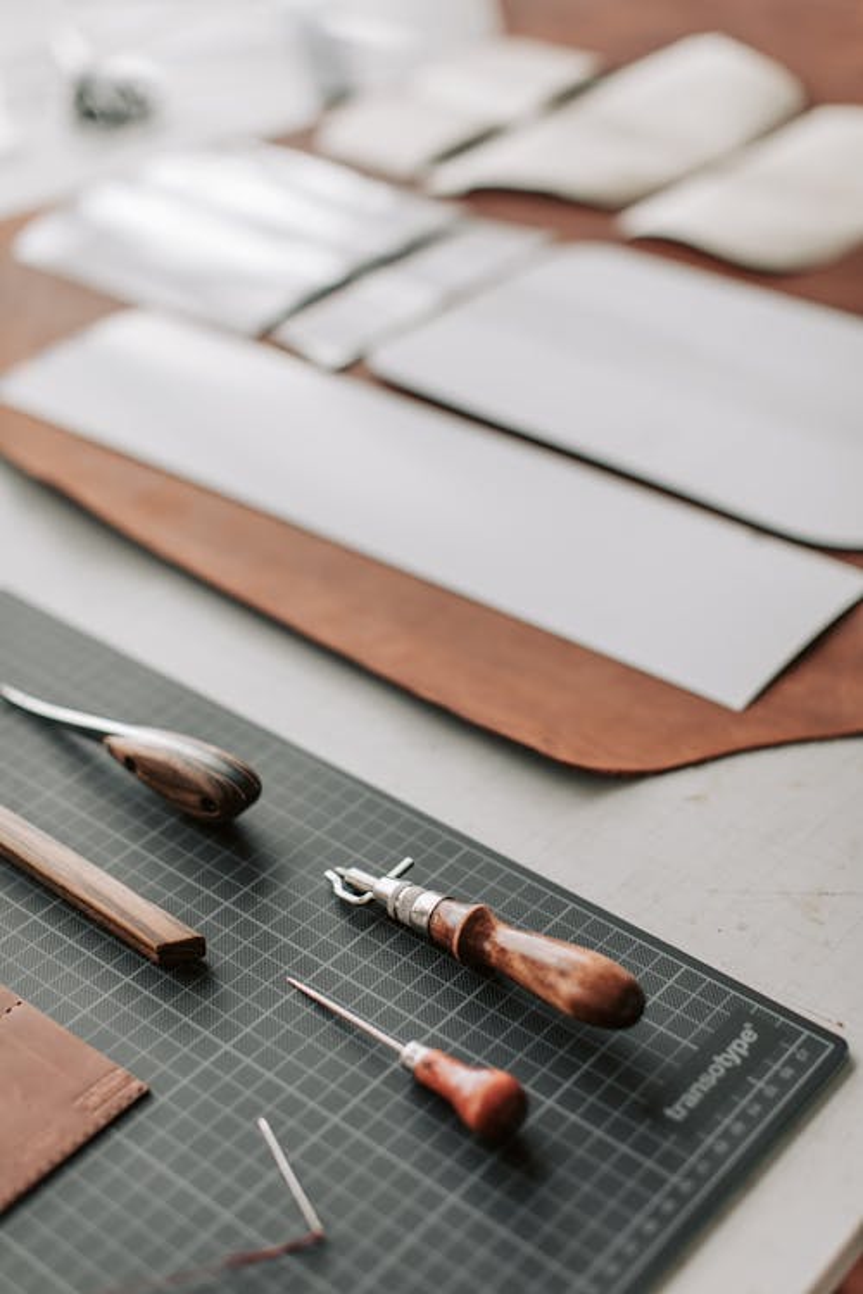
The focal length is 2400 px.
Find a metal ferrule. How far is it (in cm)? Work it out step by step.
Location: (397, 898)
Edges: (346, 870), (430, 915)
Size in pixels = sqrt((430 - 346)**2 + (915 - 870)**2) = 95 px
Actual size ~ 3.3 cm
Depth = focal length * actual size / size in pixels = 2400 * 3.3 / 95 = 83.4 cm
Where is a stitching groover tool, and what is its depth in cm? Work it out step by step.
Location: (501, 948)
Edges: (325, 872), (642, 1010)
Size in pixels = sqrt((642 - 325)**2 + (1010 - 872)**2) = 346 px
Actual size ~ 11.4 cm
Depth = focal length * actual size / size in pixels = 2400 * 11.4 / 346 = 79.1 cm
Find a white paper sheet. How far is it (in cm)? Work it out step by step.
Location: (228, 232)
Edges: (14, 249), (456, 218)
Size in pixels = sqrt((456 - 14)**2 + (249 - 218)**2) = 443 px
Actual size ~ 24.4 cm
Depth = focal length * actual size / size in pixels = 2400 * 24.4 / 443 = 132.2 cm
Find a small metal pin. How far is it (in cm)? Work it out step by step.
Location: (290, 1179)
Edges: (259, 1117), (321, 1237)
Size in pixels = sqrt((321 - 259)**2 + (1237 - 1117)**2) = 135 px
Actual size ~ 4.2 cm
Depth = focal length * actual size / size in pixels = 2400 * 4.2 / 135 = 74.7 cm
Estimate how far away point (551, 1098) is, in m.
0.765
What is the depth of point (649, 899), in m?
0.846
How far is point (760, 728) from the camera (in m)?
0.913
